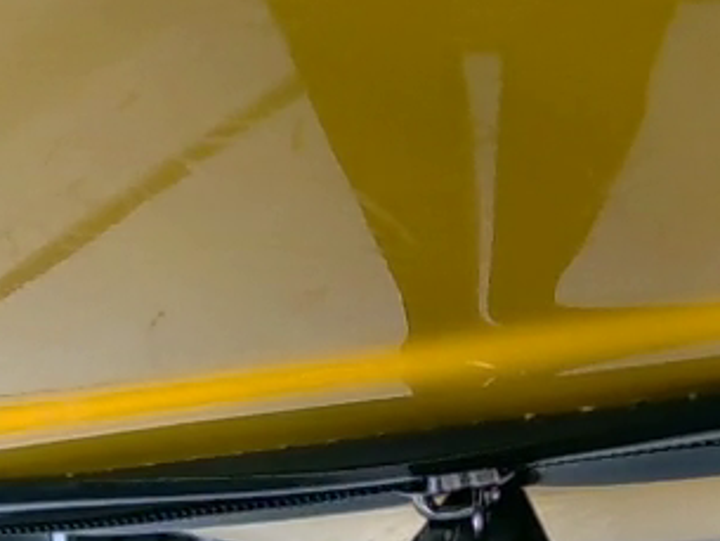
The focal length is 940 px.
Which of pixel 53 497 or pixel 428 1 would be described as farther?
pixel 53 497

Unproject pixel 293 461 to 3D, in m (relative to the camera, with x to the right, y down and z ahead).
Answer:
(-0.009, 0.025, 0.125)

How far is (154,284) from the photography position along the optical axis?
0.327 feet

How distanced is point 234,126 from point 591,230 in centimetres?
3.2

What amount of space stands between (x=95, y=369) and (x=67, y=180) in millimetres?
37

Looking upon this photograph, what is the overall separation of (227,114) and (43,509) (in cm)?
8.8

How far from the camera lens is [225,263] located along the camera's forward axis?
9.5 cm

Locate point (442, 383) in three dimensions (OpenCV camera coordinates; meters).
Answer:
(0.010, 0.013, 0.110)

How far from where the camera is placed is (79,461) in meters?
0.14

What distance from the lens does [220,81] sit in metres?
0.07

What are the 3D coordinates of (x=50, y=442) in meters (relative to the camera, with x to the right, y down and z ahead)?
(-0.041, 0.024, 0.132)

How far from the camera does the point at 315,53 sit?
7.1 cm

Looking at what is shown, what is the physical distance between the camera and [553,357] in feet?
0.34

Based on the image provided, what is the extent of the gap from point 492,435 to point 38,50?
6.8cm

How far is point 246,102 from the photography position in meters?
0.08

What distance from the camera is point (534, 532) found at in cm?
11.7

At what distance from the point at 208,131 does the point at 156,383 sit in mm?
48

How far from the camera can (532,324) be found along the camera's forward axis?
99 mm

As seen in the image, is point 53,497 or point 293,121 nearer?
point 293,121

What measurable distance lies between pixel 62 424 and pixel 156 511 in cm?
2.1
